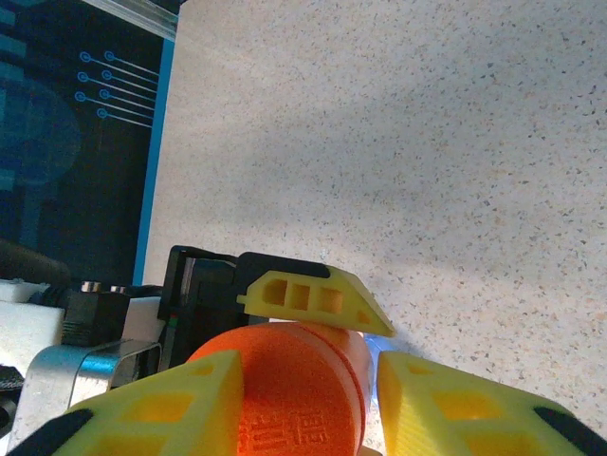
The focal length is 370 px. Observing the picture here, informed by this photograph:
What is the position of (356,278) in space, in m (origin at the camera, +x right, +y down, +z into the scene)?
(0.023, 0.021, 0.169)

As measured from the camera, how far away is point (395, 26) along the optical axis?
34.5 cm

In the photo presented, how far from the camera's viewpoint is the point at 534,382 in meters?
0.239

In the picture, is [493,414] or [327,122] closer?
[493,414]

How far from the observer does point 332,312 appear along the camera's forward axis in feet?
0.506

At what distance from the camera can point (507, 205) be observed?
0.262 m

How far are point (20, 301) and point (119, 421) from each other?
0.076 metres

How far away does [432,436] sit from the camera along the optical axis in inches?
2.24

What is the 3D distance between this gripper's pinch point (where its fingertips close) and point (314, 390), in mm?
5

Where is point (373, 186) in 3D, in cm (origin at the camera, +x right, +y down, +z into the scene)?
(6.4, -4.2, 34.7)

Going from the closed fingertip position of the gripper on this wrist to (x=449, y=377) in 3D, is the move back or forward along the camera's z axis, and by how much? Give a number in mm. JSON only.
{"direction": "back", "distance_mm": 19}

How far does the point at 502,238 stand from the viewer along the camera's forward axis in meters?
0.263

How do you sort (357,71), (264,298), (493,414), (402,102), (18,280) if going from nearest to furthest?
(493,414)
(18,280)
(264,298)
(402,102)
(357,71)

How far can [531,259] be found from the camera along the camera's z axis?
0.248 metres

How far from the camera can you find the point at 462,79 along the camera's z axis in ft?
0.966

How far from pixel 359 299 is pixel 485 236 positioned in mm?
163

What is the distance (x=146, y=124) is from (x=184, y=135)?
7.23 inches

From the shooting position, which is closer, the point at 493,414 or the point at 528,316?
the point at 493,414

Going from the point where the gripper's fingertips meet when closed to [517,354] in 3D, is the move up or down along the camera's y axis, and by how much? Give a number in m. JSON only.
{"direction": "down", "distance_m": 0.048}

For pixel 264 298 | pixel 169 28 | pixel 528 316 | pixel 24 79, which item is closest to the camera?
pixel 264 298

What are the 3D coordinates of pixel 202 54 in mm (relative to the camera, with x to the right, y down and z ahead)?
(-173, -299, 622)

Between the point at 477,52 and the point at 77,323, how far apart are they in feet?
1.042

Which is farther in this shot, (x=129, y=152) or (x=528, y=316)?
(x=129, y=152)

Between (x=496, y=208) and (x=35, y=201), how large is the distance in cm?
72.0

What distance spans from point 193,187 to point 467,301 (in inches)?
17.96

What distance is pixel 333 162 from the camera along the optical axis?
15.21 inches

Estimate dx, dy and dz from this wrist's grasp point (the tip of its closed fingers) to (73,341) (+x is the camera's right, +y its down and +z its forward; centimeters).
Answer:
(-6.9, -0.2, 1.5)
